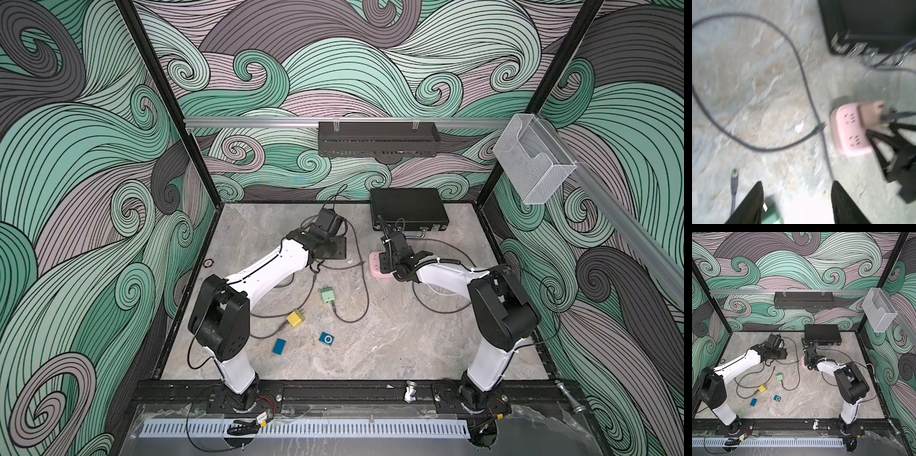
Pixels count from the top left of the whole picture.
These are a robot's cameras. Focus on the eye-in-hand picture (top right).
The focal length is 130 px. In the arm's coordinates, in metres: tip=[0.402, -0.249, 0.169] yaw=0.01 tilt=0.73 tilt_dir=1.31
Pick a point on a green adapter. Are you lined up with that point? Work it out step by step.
Green adapter: pixel (771, 214)
Going straight down, the gripper lands at: (779, 161)
Offset right in the picture ~ -0.012 m
Offset up in the picture ~ -0.074 m
Picture right, in the arm's axes = (cos(yaw), sin(yaw)) = (cos(0.01), sin(0.01)) = (1.000, 0.010)
Picture up, in the arm's axes = (-sin(yaw), cos(yaw)) = (-0.010, 1.000)
Move = offset right * picture right + offset up * picture up = -0.012 * (1.000, 0.010) + (-0.074) * (-0.010, 1.000) = (-0.011, -0.074) m
Goal = tip + move = (0.402, -0.249) + (-0.011, -0.074) = (0.391, -0.323) m
Distance to move = sqrt((-0.011)**2 + (-0.074)**2) = 0.075 m
Lined up (within 0.02 m)? 0.075 >= 0.02, so no
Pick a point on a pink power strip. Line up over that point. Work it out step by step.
Pink power strip: pixel (849, 129)
Going straight down, the gripper lands at: (779, 161)
Offset right in the picture ~ 0.134 m
Offset up in the picture ~ 0.055 m
Picture right, in the arm's axes = (cos(yaw), sin(yaw)) = (cos(0.01), sin(0.01)) = (1.000, 0.010)
Picture up, in the arm's axes = (-sin(yaw), cos(yaw)) = (-0.010, 1.000)
Move = offset right * picture right + offset up * picture up = 0.134 * (1.000, 0.010) + 0.055 * (-0.010, 1.000) = (0.133, 0.056) m
Goal = tip + move = (0.402, -0.249) + (0.133, 0.056) = (0.535, -0.193) m
Distance to move = sqrt(0.133**2 + 0.056**2) = 0.144 m
Lined up to begin with (within 0.02 m)? 0.144 >= 0.02, so no
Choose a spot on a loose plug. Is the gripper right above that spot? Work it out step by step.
Loose plug: pixel (734, 175)
Going straight down, the gripper lands at: (779, 161)
Offset right in the picture ~ -0.076 m
Offset up in the picture ~ -0.019 m
Picture right, in the arm's axes = (cos(yaw), sin(yaw)) = (cos(0.01), sin(0.01)) = (1.000, 0.010)
Picture up, in the arm's axes = (-sin(yaw), cos(yaw)) = (-0.010, 1.000)
Move = offset right * picture right + offset up * picture up = -0.076 * (1.000, 0.010) + (-0.019) * (-0.010, 1.000) = (-0.076, -0.020) m
Goal = tip + move = (0.402, -0.249) + (-0.076, -0.020) = (0.326, -0.269) m
Distance to move = sqrt((-0.076)**2 + (-0.020)**2) = 0.079 m
Lined up (within 0.02 m)? 0.079 >= 0.02, so no
